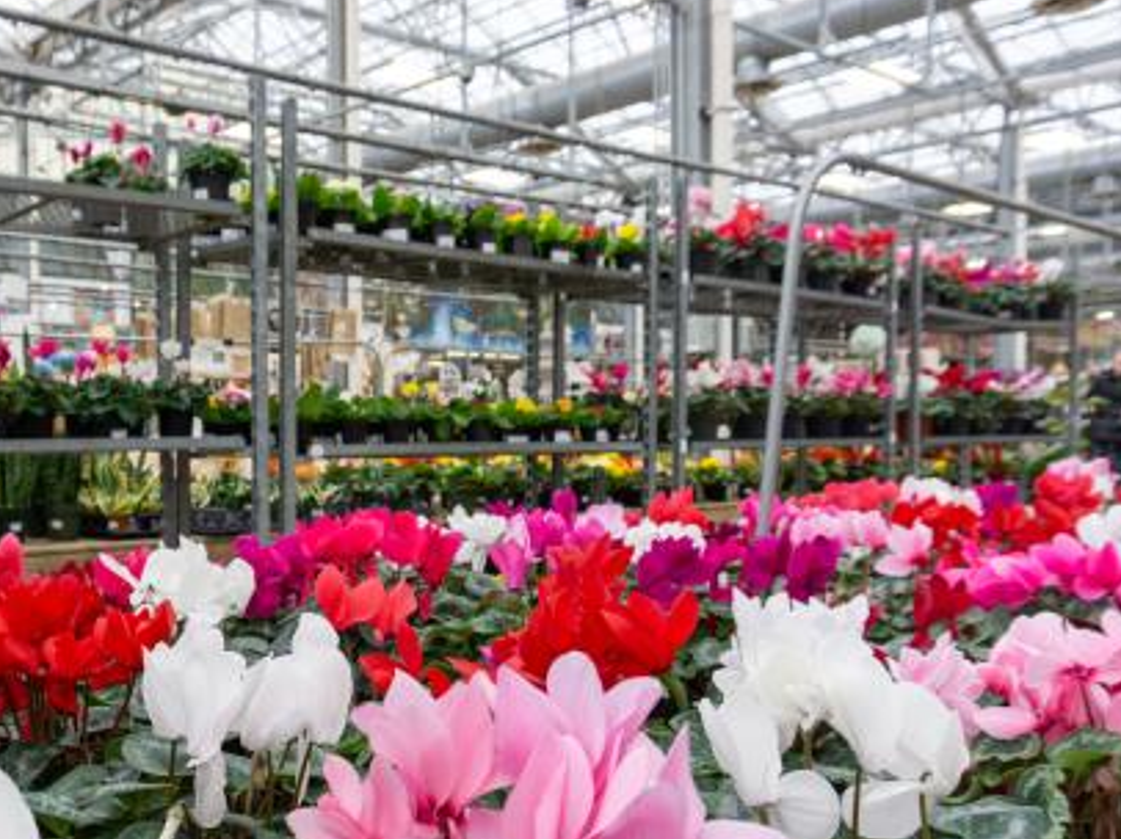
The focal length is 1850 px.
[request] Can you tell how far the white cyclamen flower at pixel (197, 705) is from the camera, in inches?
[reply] Approximately 25.0 inches.
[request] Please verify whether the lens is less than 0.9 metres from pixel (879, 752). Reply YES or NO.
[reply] YES.
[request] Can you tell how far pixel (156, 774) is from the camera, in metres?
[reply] Roughly 0.678 metres from the viewpoint.
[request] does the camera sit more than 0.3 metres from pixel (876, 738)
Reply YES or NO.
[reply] YES.
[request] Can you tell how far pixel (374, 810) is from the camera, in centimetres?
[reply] Approximately 57.0 centimetres.
